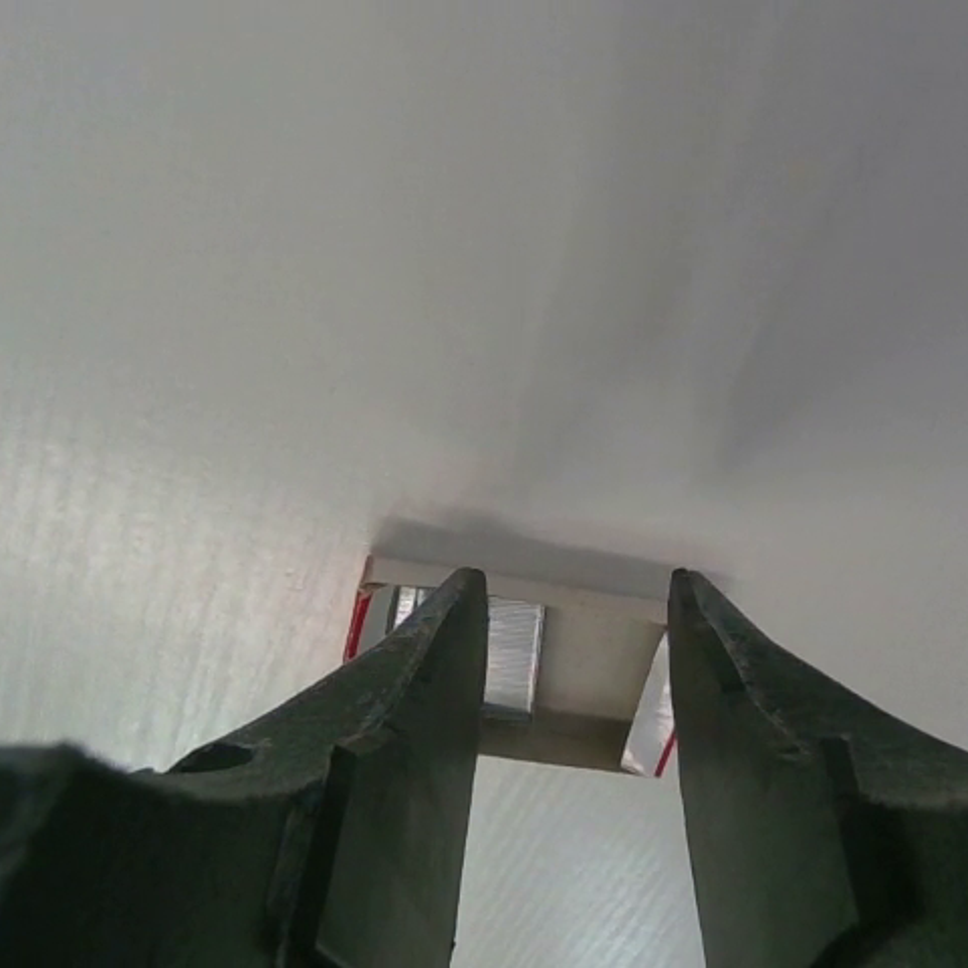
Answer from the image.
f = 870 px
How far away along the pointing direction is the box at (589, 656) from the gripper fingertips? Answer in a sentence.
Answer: Ignoring sideways offset, the box at (589, 656) is ahead of the fingertips along the tool axis by 0.006 meters.
